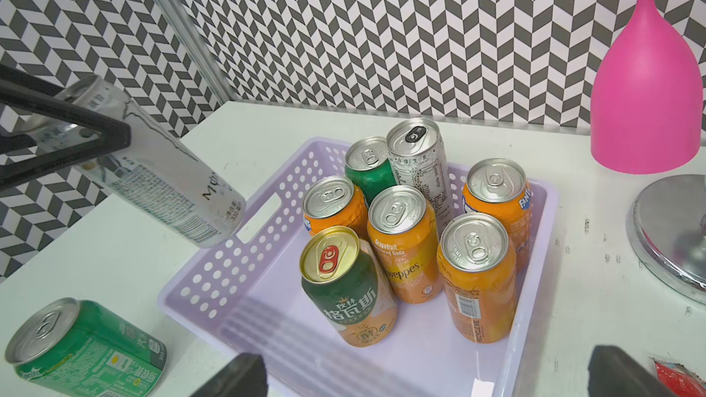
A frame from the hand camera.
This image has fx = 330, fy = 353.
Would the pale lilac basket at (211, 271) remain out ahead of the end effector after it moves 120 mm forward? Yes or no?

yes

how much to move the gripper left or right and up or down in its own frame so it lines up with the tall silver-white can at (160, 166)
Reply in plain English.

Aligning the claw with the tall silver-white can at (160, 166) in gripper coordinates takes 186 mm left and 21 mm down.

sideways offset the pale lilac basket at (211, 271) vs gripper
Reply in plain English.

The TCP must translate sideways to align with the pale lilac basket at (211, 271), by 227 mm left.

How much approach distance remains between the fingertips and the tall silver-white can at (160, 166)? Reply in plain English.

The remaining forward travel before the fingers are even with the tall silver-white can at (160, 166) is 158 mm.

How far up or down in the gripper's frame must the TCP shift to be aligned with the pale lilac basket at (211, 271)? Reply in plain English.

The gripper's vertical error to the pale lilac basket at (211, 271), expressed in its own frame, is 182 mm down.

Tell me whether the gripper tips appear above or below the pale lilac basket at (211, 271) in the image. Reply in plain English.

In the image, the gripper tips are below the pale lilac basket at (211, 271).

